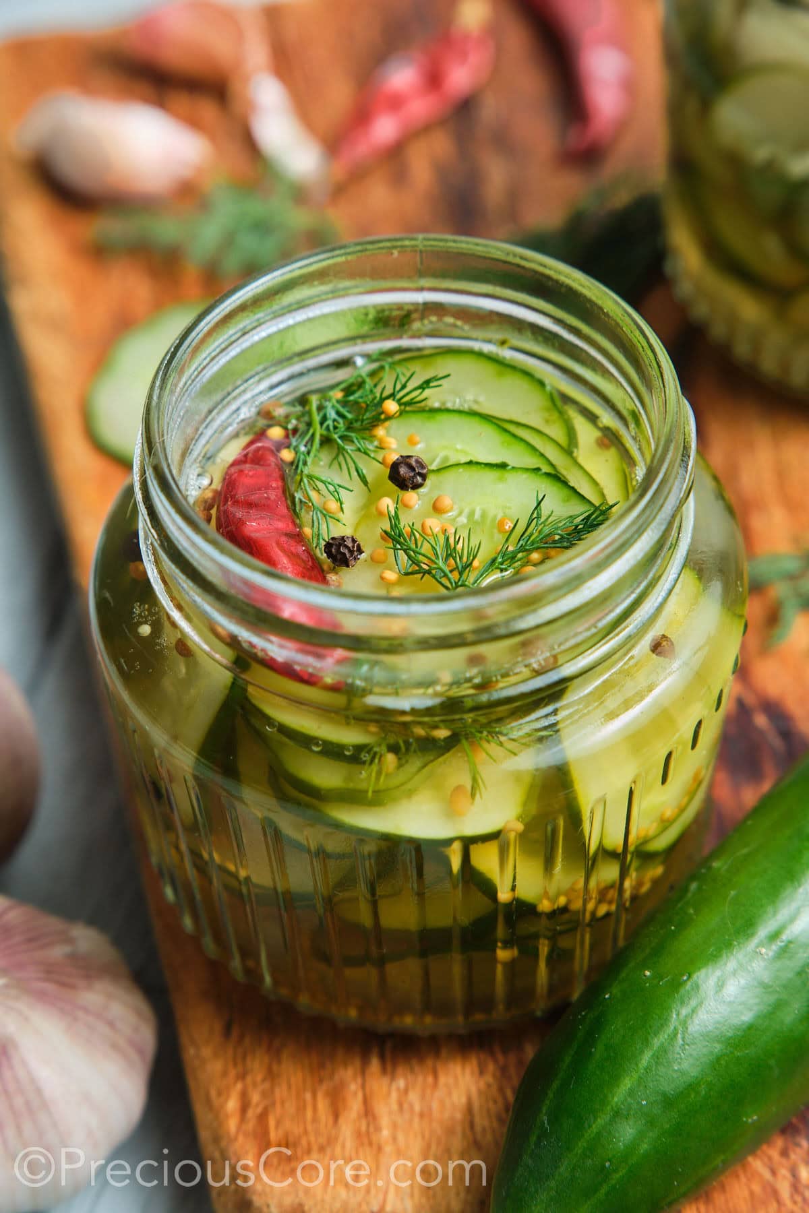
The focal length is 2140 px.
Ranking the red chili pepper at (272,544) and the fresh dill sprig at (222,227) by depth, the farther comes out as the fresh dill sprig.
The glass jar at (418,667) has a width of 7.6 centimeters.
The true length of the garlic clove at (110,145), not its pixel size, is 3.6 centimeters.
